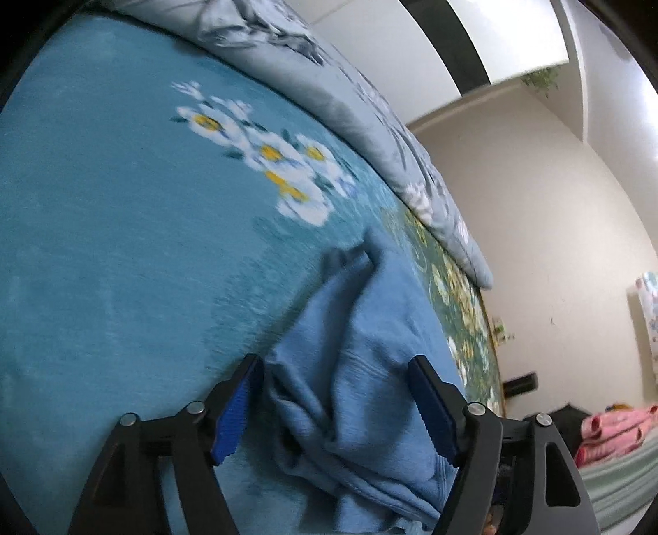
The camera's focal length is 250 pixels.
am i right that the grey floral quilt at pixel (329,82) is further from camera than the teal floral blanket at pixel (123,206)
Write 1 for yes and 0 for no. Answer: 1
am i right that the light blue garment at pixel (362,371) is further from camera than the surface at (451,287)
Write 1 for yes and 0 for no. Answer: 0
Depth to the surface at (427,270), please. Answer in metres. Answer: 0.427 m.
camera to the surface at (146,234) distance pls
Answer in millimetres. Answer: 96 mm.
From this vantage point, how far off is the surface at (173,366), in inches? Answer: 3.5 in.
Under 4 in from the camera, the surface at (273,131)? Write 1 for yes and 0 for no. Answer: 0
